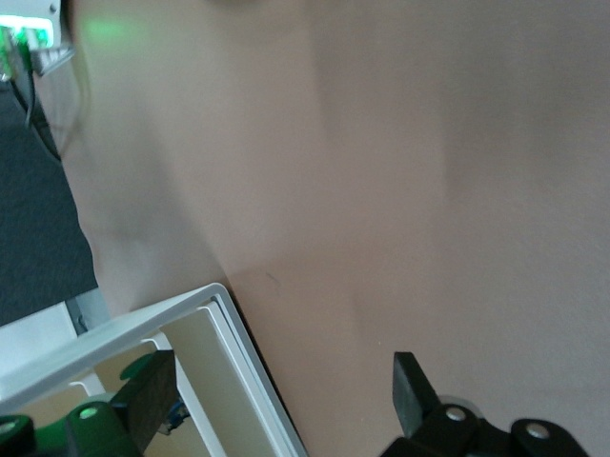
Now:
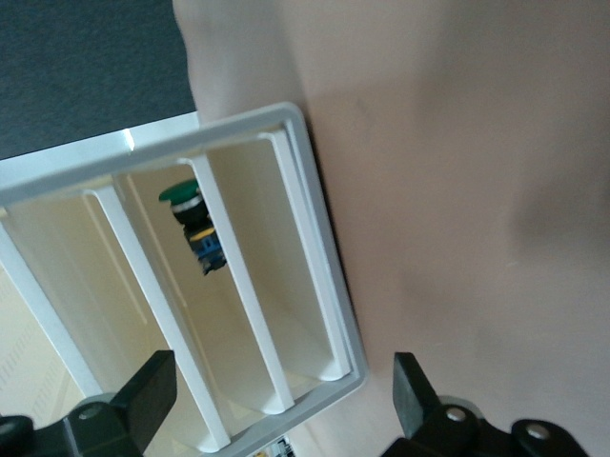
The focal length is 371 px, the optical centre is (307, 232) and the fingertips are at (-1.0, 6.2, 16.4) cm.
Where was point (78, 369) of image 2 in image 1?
out of view
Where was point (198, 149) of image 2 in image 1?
[157, 328]
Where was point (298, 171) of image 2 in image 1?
[230, 327]
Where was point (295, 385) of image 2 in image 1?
out of view
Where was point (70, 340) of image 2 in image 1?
out of view
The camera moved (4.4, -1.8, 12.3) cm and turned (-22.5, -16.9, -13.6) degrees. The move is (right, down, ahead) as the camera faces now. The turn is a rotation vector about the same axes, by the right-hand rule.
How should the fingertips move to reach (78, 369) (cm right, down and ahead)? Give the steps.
Same point in image 1: out of view, so can't triangulate
Depth ≈ 25.9 cm
Right of the camera ≈ -16.2 cm
Down from the camera ≈ 9.7 cm
Offset = (right, down, depth) - fingertips = (-16.2, 9.7, 25.9) - (-1.0, 6.2, 16.4) = (-15.2, 3.5, 9.5) cm
Between the fingers? no
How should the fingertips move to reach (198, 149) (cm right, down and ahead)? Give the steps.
Same point in image 1: (157, 328)
Lens distortion: small
Without the rotation = (157, 328) rotated by (22.5, 16.9, 13.6) degrees = (275, 156)
Shift in x = 275 - 198 = 77 px
Pixels from centre = 275 - 307 = -32 px
Depth = (focal length × move right - pixels from centre × move ahead) / shift = (371 × 4.4 - (-32) × 12.3) / 77 = (1632.4 - (-393.6)) / 77 = 2026 / 77 = 26.3 cm
Right of the camera = (x - centre x) × depth / focal length = (198 - 307) × 26.3 / 371 = -7.7 cm
Down from the camera = (y - centre y) × depth / focal length = (149 - 232) × 26.3 / 371 = -5.9 cm
Offset = (right, down, depth) - fingertips = (-7.7, -5.9, 26.3) - (-1.0, 6.2, 16.4) = (-6.7, -12.1, 9.9) cm
Between the fingers? no
